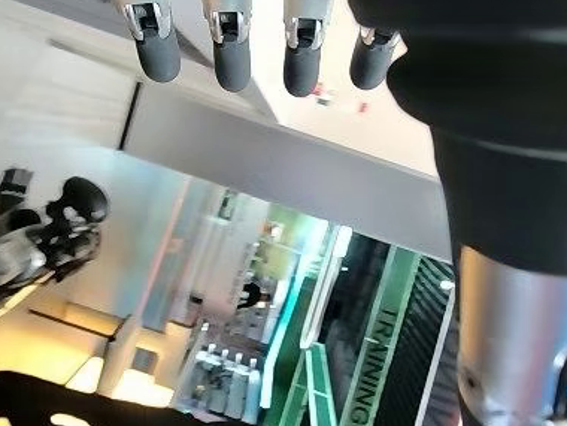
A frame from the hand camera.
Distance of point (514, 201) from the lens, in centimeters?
~6.9 cm
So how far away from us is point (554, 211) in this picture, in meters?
~0.067 m
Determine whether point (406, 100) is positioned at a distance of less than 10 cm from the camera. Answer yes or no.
yes
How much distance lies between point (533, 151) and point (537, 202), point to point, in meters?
~0.010 m
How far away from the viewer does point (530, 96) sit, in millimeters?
~55 mm
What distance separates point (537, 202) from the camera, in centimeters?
~6.7 cm
